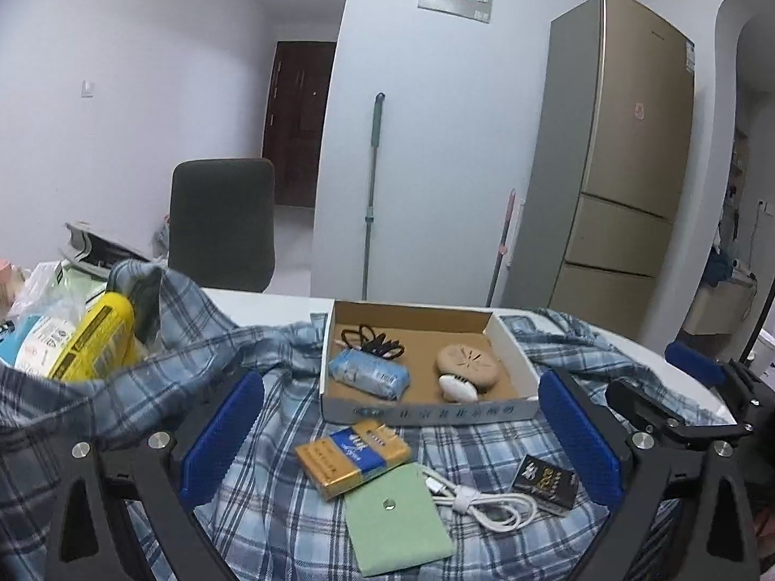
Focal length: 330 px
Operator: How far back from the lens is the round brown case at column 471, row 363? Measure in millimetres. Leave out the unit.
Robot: 396
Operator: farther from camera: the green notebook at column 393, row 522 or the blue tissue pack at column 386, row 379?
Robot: blue tissue pack
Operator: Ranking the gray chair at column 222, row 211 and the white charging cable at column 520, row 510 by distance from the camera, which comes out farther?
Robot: gray chair
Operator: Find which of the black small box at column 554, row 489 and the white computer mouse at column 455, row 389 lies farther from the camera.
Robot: white computer mouse
